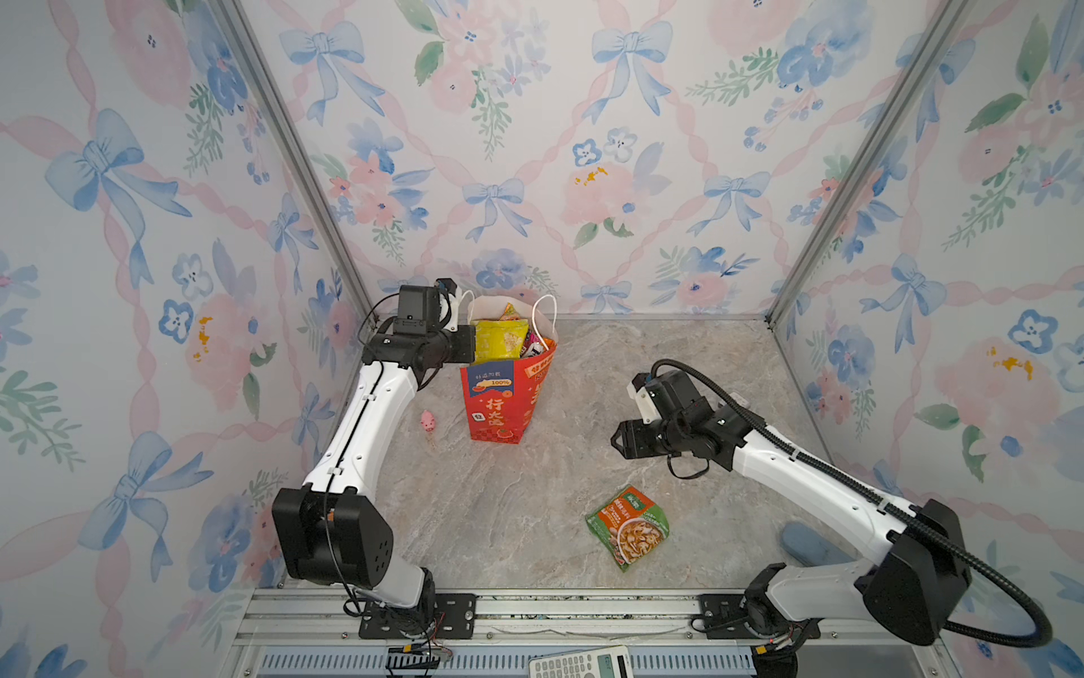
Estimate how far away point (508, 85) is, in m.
0.82
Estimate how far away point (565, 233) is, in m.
1.06
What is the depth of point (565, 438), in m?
0.98
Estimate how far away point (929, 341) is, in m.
0.76
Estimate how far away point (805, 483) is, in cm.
48.7
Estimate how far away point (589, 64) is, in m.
0.79
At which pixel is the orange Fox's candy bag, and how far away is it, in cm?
(532, 346), 87.5 cm
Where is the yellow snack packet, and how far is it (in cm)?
(495, 340), 86.5 cm
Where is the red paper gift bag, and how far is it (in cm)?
(503, 397), 85.8 cm
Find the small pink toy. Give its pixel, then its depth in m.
(428, 420), 0.987 m
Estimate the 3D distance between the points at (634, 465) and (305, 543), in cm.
67.9
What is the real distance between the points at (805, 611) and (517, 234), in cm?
93.2
